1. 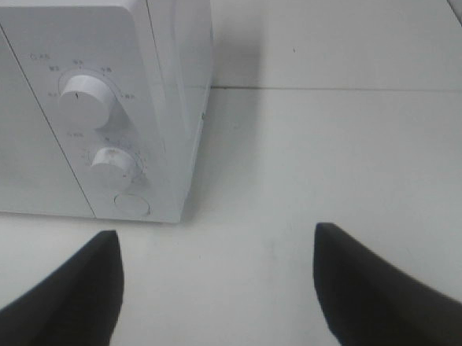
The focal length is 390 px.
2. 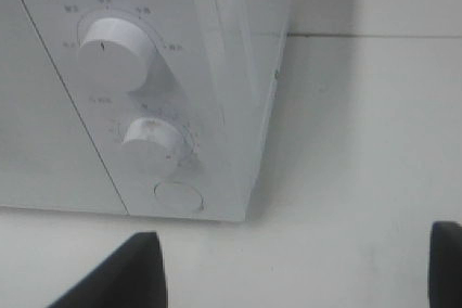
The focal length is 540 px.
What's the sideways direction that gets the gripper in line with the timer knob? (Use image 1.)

left

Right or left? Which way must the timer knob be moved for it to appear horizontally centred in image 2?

right

